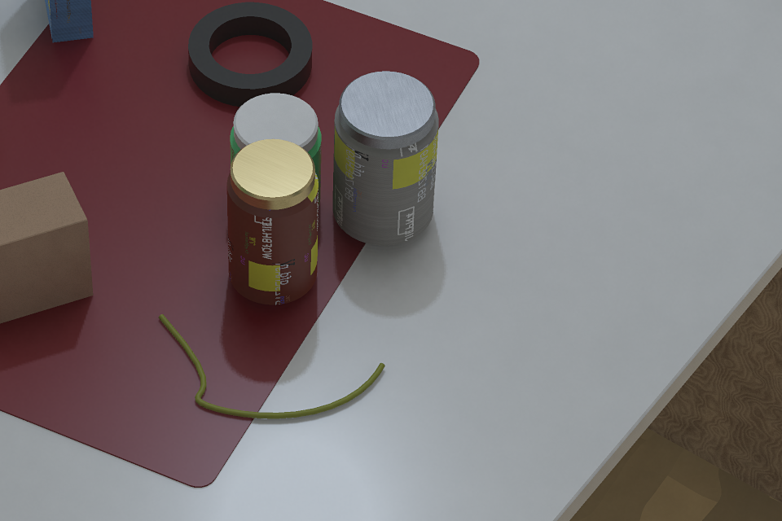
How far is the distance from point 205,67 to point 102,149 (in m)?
0.125

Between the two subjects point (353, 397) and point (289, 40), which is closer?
point (353, 397)

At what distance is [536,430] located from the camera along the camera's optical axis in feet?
7.836

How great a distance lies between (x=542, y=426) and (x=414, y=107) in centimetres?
29.3

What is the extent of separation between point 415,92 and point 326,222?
6.23 inches

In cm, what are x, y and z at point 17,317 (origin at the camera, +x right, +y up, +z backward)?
(-31.9, -4.9, -244.8)

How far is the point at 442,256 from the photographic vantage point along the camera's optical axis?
2.513 m

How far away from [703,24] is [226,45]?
1.480ft

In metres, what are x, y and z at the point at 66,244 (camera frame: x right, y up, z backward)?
(-0.272, 0.013, -2.406)

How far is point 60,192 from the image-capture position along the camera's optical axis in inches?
95.05

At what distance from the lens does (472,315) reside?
2469 millimetres

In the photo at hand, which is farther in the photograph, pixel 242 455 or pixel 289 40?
pixel 289 40

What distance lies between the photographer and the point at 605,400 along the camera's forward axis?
2411 millimetres

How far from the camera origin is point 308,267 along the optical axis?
96.34 inches

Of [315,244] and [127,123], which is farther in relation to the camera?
[127,123]

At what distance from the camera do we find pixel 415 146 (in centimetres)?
243.1

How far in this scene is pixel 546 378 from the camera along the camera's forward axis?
242.6 centimetres
